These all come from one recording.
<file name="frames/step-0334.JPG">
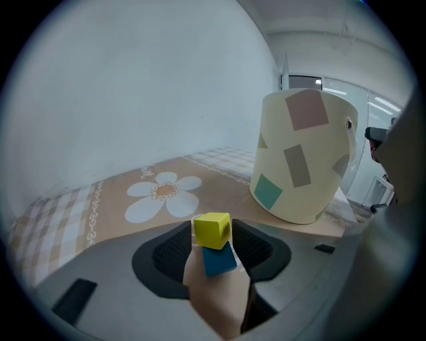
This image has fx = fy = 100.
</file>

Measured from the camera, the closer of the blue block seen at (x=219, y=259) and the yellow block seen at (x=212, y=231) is the blue block.
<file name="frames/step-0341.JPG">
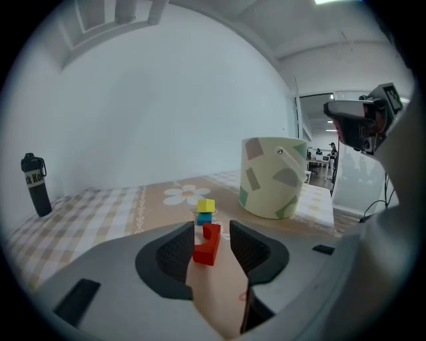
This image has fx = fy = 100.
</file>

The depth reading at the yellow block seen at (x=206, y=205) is 22 cm.
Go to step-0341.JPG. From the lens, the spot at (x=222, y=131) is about 67 cm away.
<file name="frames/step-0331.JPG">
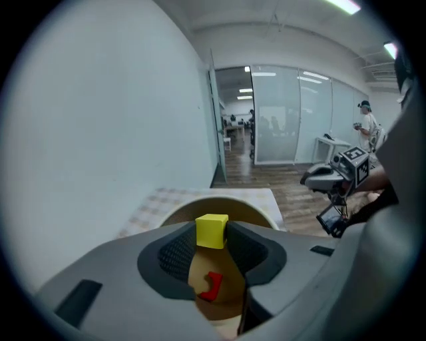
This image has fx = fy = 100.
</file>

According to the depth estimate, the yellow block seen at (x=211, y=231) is 10 cm from the camera.
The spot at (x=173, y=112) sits 72 cm from the camera.
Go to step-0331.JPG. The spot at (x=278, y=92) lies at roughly 179 cm from the camera.
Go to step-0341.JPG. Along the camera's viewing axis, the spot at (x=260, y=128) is 94 cm out.
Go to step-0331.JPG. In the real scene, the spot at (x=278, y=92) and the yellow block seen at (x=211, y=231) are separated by 301 cm, point to point.
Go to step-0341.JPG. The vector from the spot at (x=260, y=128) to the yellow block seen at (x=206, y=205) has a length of 102 cm.
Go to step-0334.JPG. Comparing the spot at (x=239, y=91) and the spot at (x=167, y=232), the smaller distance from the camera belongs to the spot at (x=167, y=232).
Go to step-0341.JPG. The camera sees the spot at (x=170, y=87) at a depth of 43 cm.
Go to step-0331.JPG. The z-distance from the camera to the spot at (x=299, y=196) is 149 cm.
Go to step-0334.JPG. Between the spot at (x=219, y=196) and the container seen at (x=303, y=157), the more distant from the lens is the spot at (x=219, y=196).
